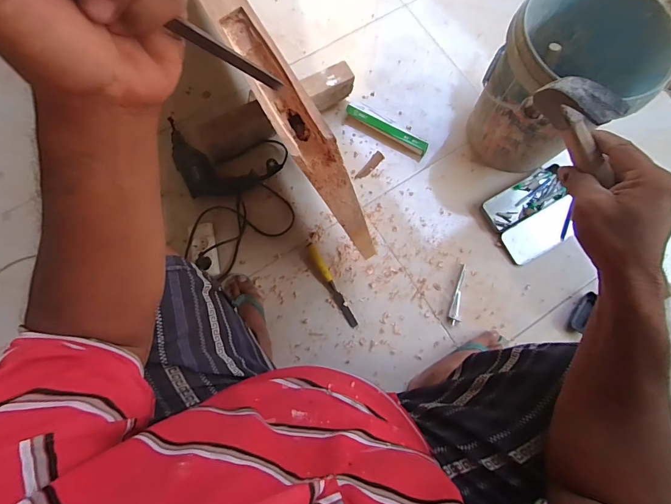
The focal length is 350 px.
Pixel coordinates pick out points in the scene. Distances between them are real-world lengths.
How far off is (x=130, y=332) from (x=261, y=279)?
0.59 meters

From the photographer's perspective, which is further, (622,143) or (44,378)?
(622,143)

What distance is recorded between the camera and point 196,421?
34.0 centimetres

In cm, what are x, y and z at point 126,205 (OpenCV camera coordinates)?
(-15.5, -3.5, 26.7)

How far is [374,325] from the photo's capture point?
908 mm

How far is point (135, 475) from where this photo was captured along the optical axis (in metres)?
0.25

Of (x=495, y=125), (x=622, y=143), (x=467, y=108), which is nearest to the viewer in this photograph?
(x=622, y=143)

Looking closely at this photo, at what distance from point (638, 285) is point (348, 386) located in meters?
0.33

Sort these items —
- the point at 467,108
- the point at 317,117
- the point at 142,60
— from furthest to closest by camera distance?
1. the point at 467,108
2. the point at 317,117
3. the point at 142,60

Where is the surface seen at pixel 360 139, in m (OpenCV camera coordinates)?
(0.075, -0.327, 0.999)

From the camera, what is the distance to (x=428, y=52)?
106.2 cm

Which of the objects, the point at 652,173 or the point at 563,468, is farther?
the point at 563,468

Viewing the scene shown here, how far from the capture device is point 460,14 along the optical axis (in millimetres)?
1092

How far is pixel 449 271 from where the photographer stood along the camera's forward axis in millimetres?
919

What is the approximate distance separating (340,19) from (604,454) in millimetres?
1212

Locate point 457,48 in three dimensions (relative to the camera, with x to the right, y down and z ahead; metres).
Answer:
(0.392, -0.654, 1.085)

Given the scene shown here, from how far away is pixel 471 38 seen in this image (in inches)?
42.28

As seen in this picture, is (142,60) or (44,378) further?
(44,378)

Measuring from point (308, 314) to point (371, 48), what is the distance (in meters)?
0.82

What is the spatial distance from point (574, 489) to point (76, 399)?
0.45 m

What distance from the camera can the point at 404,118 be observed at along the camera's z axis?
1.02m

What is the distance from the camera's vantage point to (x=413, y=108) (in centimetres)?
101.6

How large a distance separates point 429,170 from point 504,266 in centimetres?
33.3
